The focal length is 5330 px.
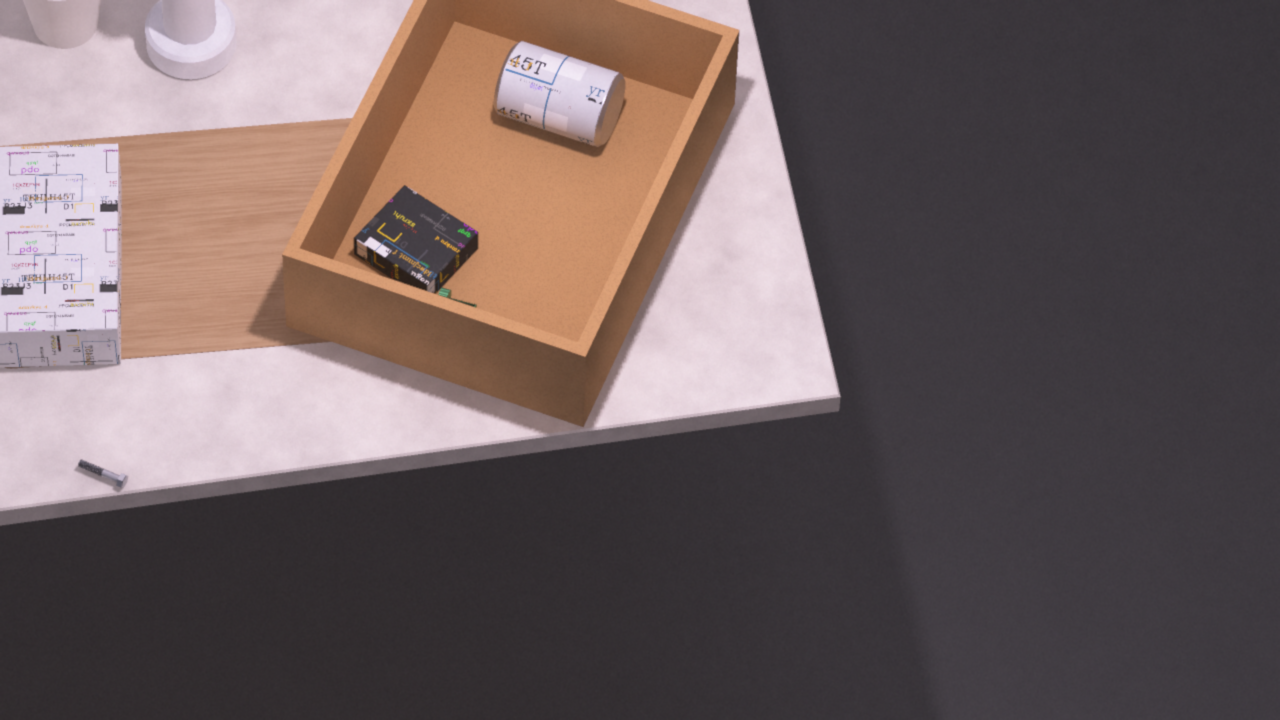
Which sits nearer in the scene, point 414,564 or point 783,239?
point 783,239

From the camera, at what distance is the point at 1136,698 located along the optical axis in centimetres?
549.8

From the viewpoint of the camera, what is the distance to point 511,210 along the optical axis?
199.95 inches

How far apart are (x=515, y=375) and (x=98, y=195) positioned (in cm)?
43.7

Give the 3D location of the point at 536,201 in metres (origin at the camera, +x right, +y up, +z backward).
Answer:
(-0.099, 0.151, -5.085)

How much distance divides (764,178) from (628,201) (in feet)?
0.441

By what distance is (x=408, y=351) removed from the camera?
4.958 m

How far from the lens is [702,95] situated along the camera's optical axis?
16.449ft

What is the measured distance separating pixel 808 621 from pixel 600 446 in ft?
0.995

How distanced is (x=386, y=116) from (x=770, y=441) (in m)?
0.776

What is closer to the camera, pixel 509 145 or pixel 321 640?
pixel 509 145

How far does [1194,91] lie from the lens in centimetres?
592.5

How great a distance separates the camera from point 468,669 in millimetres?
5498

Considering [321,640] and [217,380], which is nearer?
[217,380]

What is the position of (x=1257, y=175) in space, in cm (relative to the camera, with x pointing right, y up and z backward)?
(68.0, 20.3, -586.4)

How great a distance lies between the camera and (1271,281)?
5787 mm

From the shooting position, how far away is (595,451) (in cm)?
564.7
